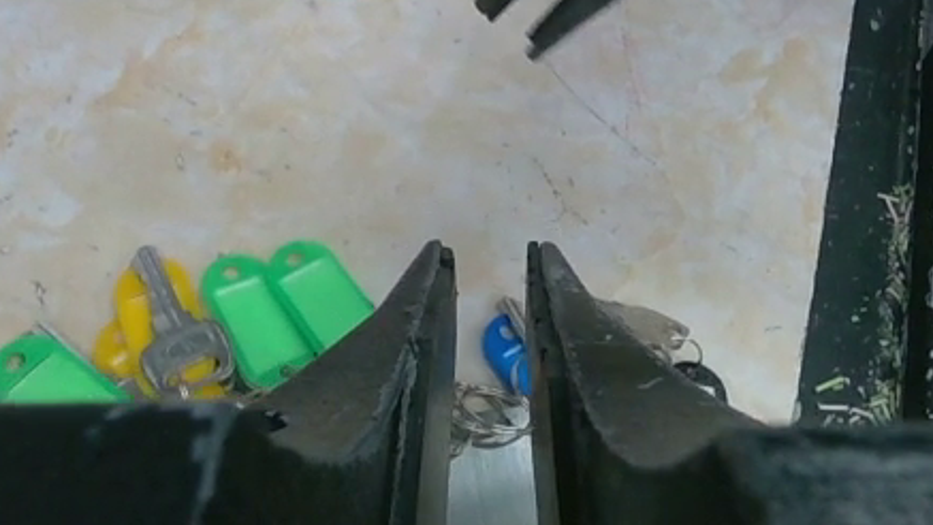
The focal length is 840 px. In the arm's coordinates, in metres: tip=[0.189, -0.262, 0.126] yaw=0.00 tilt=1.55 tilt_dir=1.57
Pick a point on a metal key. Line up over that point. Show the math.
Metal key: at (184, 342)
Spot straight below the gripper: (458, 472)
Offset right in the image ≈ -0.081 m
Offset up in the image ≈ 0.030 m
Image right, in the arm's axes = (cos(yaw), sin(yaw)) = (cos(0.00), sin(0.00)) = (1.000, 0.000)
Image up, in the arm's axes = (-sin(yaw), cos(yaw)) = (0.000, 1.000)
Move = offset right × image right + offset up × image up = -0.081 × (1.000, 0.000) + 0.030 × (0.000, 1.000) = (-0.081, 0.030) m
Goal = tip + move = (0.189, -0.262) + (-0.081, 0.030) = (0.108, -0.232) m
Length of the move = √((-0.081)² + 0.030²) = 0.086 m
Lined up to begin with (within 0.02 m)? 0.086 ≥ 0.02, so no
